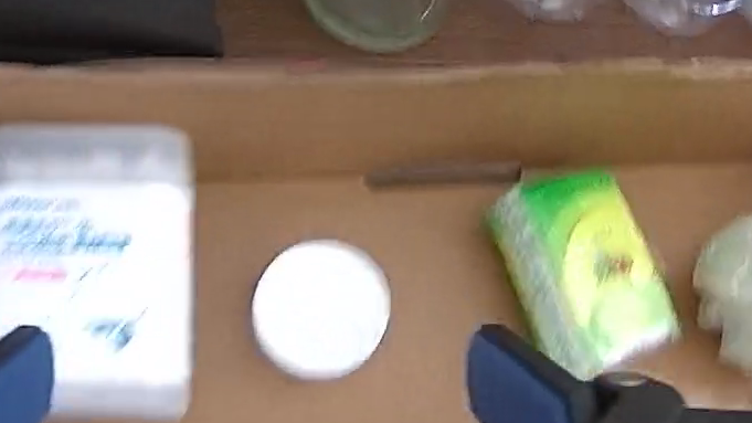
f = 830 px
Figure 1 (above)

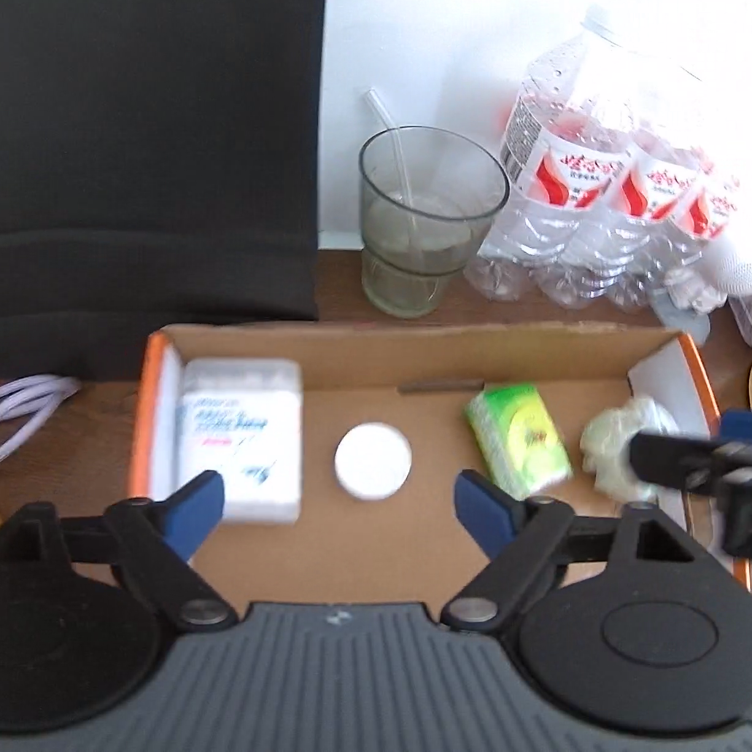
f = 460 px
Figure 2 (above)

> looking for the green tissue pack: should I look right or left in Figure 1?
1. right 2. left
1. right
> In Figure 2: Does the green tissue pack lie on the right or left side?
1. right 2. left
1. right
